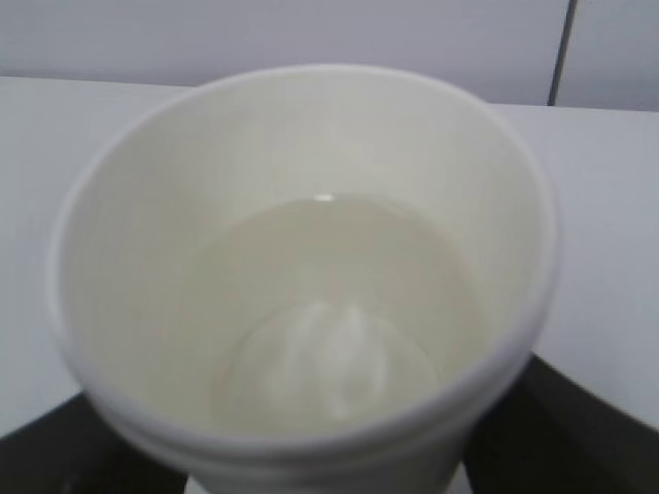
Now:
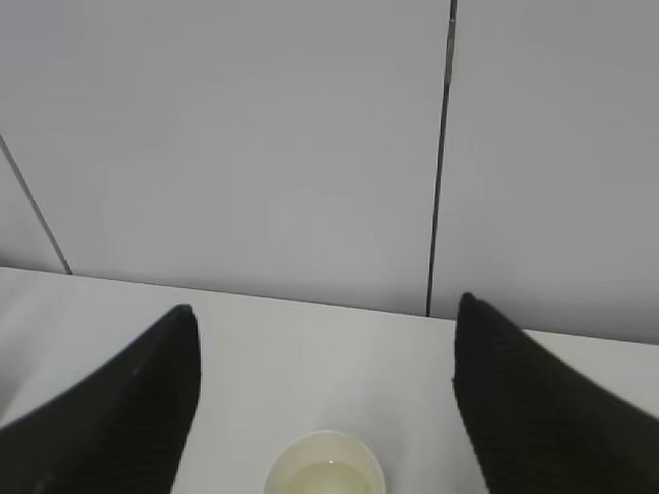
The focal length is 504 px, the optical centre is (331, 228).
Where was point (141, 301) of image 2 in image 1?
[68, 97]
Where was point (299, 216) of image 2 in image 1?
out of view
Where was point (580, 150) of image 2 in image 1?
out of view
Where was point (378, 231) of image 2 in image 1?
out of view
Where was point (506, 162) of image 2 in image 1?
out of view
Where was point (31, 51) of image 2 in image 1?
out of view
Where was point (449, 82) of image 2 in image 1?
out of view
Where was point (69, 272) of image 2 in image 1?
out of view
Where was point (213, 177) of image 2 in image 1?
out of view
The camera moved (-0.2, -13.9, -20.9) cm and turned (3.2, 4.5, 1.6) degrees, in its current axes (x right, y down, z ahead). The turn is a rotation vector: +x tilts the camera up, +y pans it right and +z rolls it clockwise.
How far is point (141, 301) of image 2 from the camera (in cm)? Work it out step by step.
Same point in image 1: (68, 97)
Lens distortion: small
Without the rotation = (68, 97) rotated by (-3.2, -4.5, -1.6) degrees = (16, 130)
Shift in y = 130 - 301 = -171 px
Pixels from centre = 130 - 228 = -98 px
Depth = (focal length · move down - pixels from centre · move ahead) / shift = (504 · (-13.9) - (-98) · (-20.9)) / (-171) = (-7005.6 - 2048.2) / (-171) = -9053.8 / (-171) = 52.9 cm
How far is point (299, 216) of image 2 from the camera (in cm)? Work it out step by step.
Same point in image 1: out of view, so can't triangulate
Depth by eye ≈ 46.2 cm
